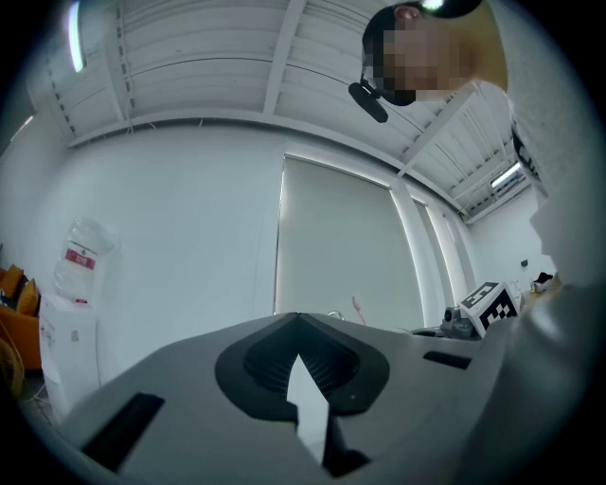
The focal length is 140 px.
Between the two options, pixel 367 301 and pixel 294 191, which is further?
pixel 294 191

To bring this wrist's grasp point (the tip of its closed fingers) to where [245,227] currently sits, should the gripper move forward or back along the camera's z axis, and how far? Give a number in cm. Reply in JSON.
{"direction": "forward", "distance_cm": 69.9}

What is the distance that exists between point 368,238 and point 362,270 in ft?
1.154

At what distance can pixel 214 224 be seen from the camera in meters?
0.762

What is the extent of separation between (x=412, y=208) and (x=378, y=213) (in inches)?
24.15

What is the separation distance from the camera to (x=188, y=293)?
0.577 m

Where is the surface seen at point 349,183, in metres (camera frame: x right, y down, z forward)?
(0.574, -0.698, 1.561)

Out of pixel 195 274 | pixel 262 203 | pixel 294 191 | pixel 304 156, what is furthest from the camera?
pixel 304 156

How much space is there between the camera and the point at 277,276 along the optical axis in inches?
35.58

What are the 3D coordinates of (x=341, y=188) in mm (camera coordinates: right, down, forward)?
(436, -581, 1462)

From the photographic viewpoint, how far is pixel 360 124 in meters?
1.337

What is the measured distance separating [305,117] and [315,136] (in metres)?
0.264

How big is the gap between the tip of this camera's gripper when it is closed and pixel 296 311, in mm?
824

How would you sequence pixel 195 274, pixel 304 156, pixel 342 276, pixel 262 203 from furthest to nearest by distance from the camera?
pixel 304 156 > pixel 342 276 > pixel 262 203 > pixel 195 274

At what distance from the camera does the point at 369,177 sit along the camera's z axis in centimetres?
168.7

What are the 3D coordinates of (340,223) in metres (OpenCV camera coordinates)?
(0.352, -0.173, 1.246)

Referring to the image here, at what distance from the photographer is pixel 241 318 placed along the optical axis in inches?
23.89

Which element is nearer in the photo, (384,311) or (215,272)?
(215,272)

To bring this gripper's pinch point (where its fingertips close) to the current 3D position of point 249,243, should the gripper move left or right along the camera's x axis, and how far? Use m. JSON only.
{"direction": "left", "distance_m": 0.299}

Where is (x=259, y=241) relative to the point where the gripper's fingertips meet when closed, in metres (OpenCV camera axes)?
(-0.246, -0.060, 0.692)

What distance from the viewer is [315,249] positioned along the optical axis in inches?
41.80

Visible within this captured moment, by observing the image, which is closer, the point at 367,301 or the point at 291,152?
the point at 367,301

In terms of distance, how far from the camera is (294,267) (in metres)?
0.959

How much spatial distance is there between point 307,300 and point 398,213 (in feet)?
5.359

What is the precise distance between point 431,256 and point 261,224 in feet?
5.916

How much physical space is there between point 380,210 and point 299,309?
4.592ft

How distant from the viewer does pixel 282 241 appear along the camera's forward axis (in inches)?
39.99
